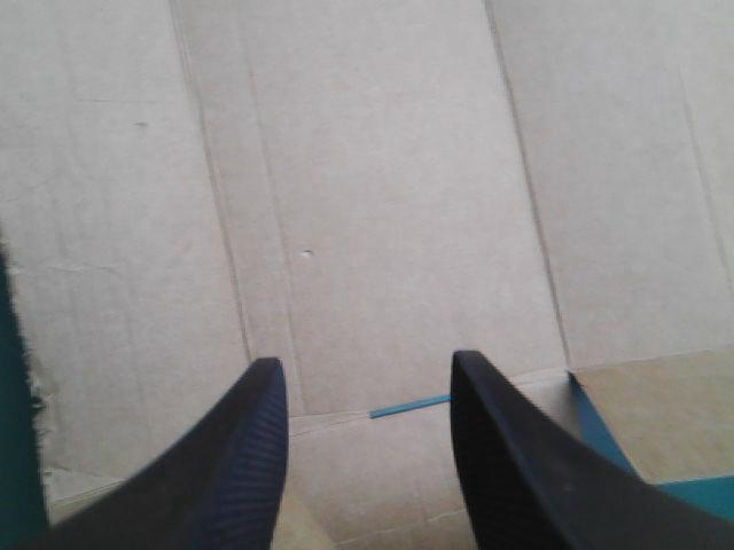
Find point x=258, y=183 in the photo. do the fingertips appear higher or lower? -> The fingertips are lower in the photo.
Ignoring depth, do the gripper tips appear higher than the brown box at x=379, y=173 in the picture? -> No.
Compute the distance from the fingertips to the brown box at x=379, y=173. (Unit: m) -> That's about 0.217 m.
